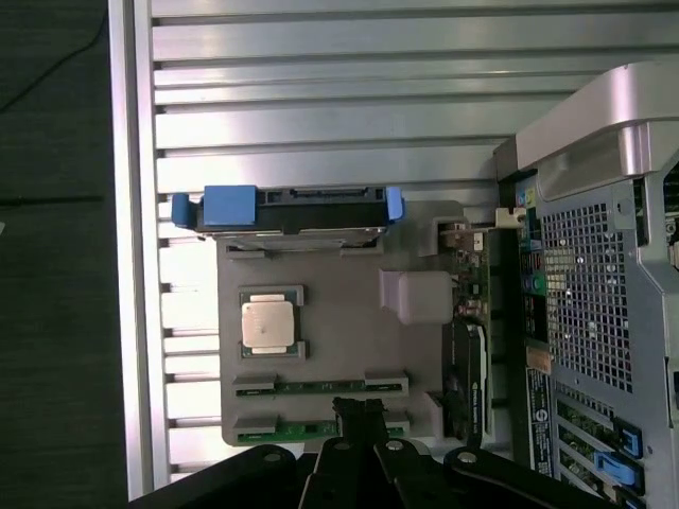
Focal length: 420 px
For a 0.08 m opening, is the square silver processor chip narrow enough? (yes/no)
yes

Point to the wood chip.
I can't tell, because I don't see any wood chip.

Find a flat grey plastic parts tray. Give the pixel, then the depth in meters.
[341, 317], 0.364 m

Do you have the ram in sight? (yes/no)
yes

